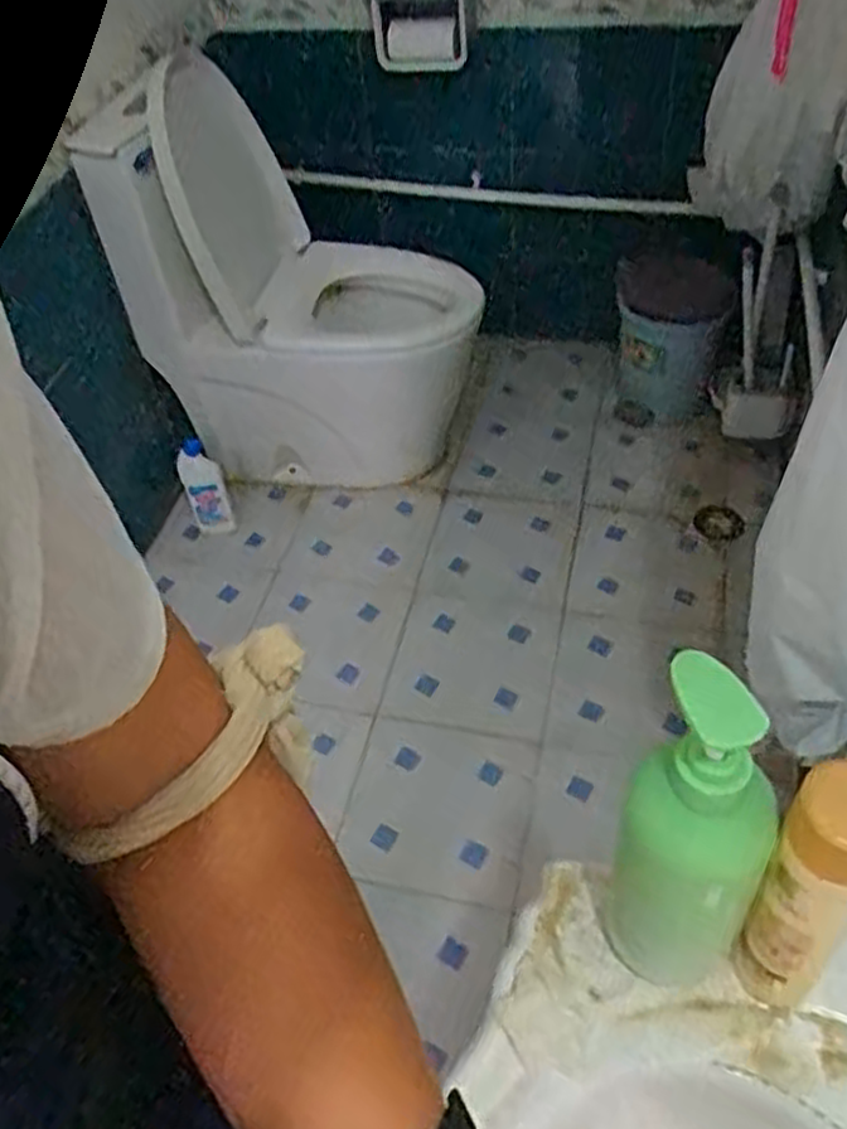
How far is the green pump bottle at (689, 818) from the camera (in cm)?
47.5
